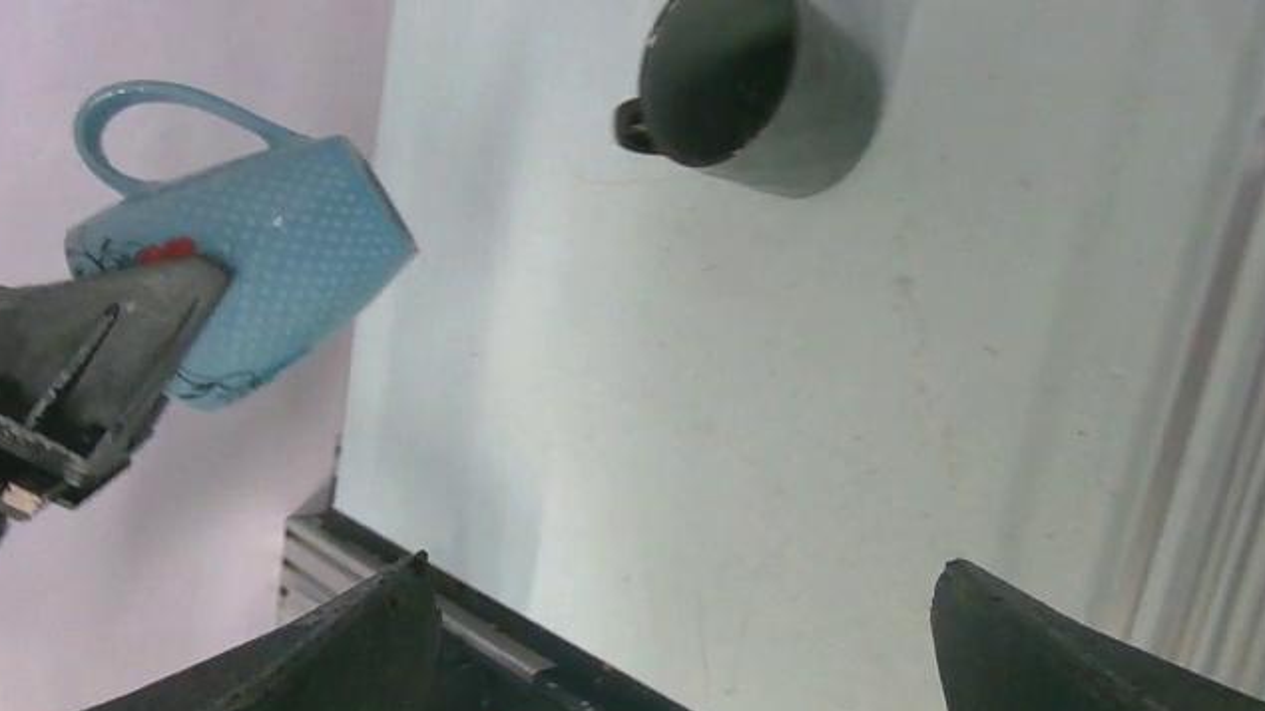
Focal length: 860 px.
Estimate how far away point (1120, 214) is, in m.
0.362
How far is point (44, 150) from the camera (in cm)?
60.8
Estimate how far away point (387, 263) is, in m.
0.330
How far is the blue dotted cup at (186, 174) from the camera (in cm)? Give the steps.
Actual span ≈ 12.3 cm
Endpoints: (115, 84), (318, 343)
Span in pixels = √((318 - 115)² + (343 - 84)²) = 329 px
Distance = focal length · actual span / span in pixels = 860 · 12.3 / 329 = 32.2 cm
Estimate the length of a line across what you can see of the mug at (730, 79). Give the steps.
Actual span ≈ 11.6 cm
Endpoints: (646, 53), (874, 123)
Span in pixels = √((874 - 646)² + (123 - 53)²) = 239 px
